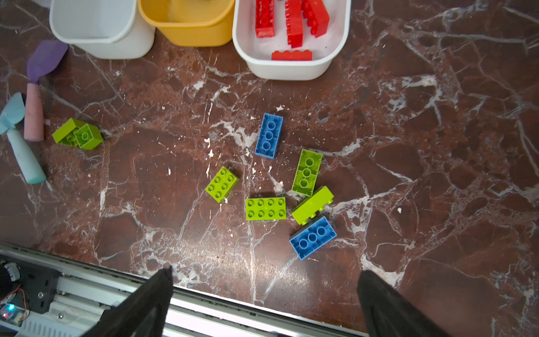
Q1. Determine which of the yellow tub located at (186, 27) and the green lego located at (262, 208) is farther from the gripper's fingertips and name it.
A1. The yellow tub

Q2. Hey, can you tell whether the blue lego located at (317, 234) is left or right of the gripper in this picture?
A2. Right

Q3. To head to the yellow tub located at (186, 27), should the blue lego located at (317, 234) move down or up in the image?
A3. Up

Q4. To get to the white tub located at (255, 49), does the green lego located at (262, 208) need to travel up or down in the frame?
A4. Up

